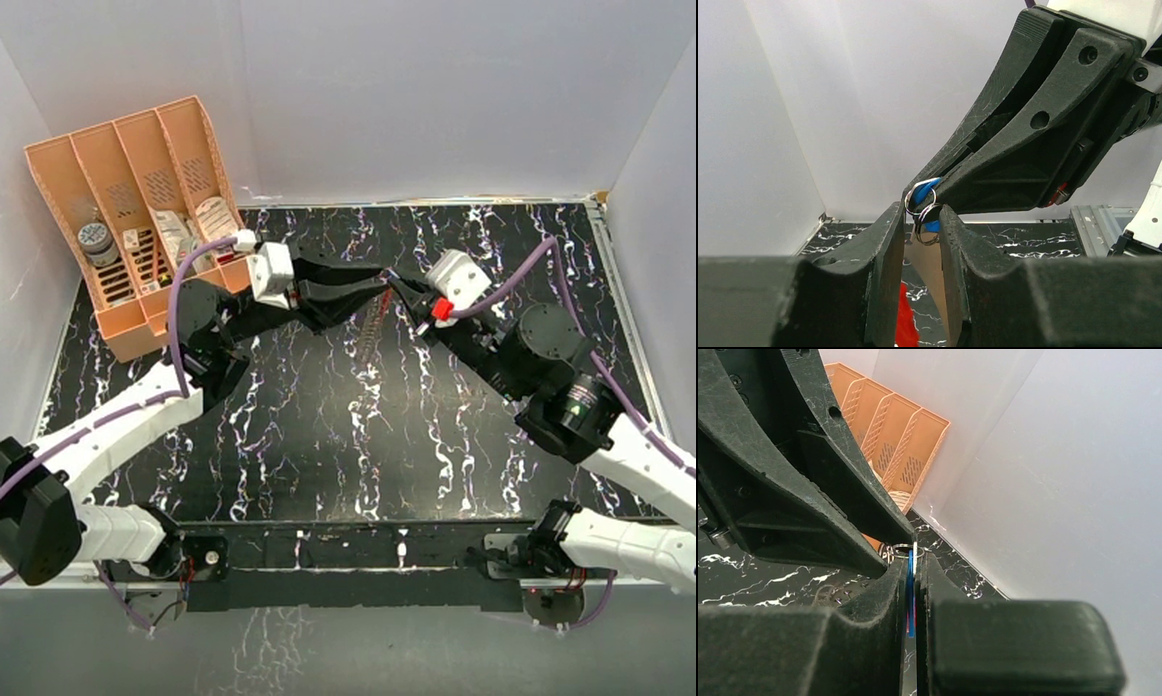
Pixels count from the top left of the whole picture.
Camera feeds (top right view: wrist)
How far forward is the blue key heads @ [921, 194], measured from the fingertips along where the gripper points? 8 mm
